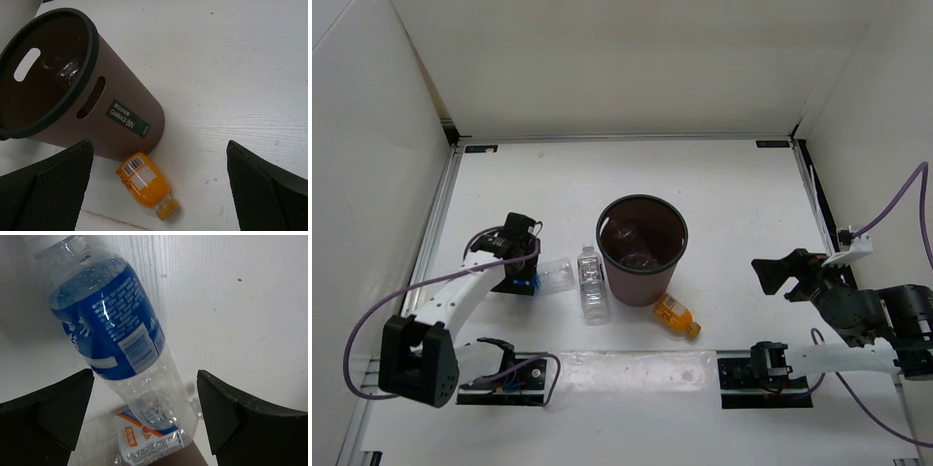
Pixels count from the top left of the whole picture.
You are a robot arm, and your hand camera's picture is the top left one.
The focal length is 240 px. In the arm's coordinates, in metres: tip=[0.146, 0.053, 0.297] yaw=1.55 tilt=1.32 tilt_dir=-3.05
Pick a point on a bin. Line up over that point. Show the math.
Bin: pixel (120, 106)
Spot straight below the gripper: (236, 194)
Error right in the image ≈ -0.129 m
Error up in the image ≈ 0.112 m
Image right, in the arm's axes = (cos(yaw), sin(yaw)) = (cos(1.55), sin(1.55)) = (0.021, 1.000)
Image up, in the arm's axes = (-sin(yaw), cos(yaw)) = (-1.000, 0.021)
Move = error right × image right + error up × image up = -0.129 × (0.021, 1.000) + 0.112 × (-1.000, 0.021) = (-0.115, -0.127) m
New position = tip + move = (0.146, 0.053) + (-0.115, -0.127) = (0.031, -0.074) m
Length of the move = √((-0.115)² + (-0.127)²) = 0.171 m
Lined up before moving (within 0.02 m)? 0.171 ≥ 0.02, so no
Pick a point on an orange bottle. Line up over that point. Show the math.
Orange bottle: pixel (143, 180)
Spot straight below the gripper: (236, 194)
Error right in the image ≈ -0.138 m
Error up in the image ≈ 0.022 m
Image right, in the arm's axes = (cos(yaw), sin(yaw)) = (cos(1.55), sin(1.55)) = (0.021, 1.000)
Image up, in the arm's axes = (-sin(yaw), cos(yaw)) = (-1.000, 0.021)
Move = error right × image right + error up × image up = -0.138 × (0.021, 1.000) + 0.022 × (-1.000, 0.021) = (-0.025, -0.138) m
New position = tip + move = (0.146, 0.053) + (-0.025, -0.138) = (0.121, -0.085) m
Length of the move = √((-0.025)² + (-0.138)²) = 0.140 m
Lined up before moving (within 0.02 m)? 0.140 ≥ 0.02, so no
